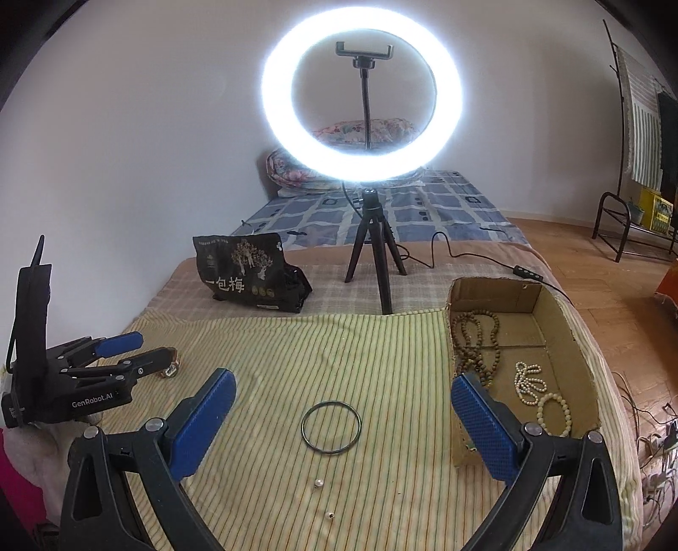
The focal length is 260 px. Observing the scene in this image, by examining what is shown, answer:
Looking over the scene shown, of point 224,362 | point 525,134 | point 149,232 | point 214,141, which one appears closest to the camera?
point 224,362

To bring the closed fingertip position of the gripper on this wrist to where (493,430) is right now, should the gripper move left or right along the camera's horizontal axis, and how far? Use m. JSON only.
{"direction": "right", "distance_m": 0.049}

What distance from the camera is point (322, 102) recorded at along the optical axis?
4.040 feet

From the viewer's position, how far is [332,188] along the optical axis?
1134 mm

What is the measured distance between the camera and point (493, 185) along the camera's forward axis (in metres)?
1.39

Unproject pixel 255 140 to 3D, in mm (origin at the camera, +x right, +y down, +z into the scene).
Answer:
(-404, -728, 1023)

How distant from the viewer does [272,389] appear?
325mm

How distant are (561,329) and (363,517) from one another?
0.34 meters

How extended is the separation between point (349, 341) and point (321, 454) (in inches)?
6.80

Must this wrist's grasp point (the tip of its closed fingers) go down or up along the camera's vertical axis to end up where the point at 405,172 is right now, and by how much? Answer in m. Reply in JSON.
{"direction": "up", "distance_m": 0.208}

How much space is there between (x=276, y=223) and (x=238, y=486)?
0.84 metres

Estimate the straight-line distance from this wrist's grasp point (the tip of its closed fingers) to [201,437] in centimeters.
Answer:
7.8

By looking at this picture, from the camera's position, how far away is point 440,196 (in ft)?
3.13

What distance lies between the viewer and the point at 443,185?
1095mm

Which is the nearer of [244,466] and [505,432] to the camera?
[505,432]

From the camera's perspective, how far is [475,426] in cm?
7.9

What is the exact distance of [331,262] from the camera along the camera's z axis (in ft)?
1.88

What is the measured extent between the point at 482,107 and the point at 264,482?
1.84 m

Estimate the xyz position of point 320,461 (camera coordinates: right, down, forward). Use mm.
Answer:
(-23, 181, 240)

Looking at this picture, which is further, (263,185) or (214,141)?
(263,185)

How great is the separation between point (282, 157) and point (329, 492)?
1.20 metres

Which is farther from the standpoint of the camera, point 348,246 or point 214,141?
point 214,141

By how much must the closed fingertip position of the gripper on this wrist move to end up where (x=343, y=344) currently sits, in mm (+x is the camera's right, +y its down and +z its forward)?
(2, 36, 247)

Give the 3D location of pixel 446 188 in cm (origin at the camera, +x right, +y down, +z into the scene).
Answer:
(48.0, -48.7, 105.4)

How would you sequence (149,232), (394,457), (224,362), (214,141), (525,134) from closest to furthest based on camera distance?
(394,457) < (224,362) < (149,232) < (214,141) < (525,134)

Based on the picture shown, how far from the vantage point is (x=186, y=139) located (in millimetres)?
611

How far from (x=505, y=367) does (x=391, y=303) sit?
0.22 meters
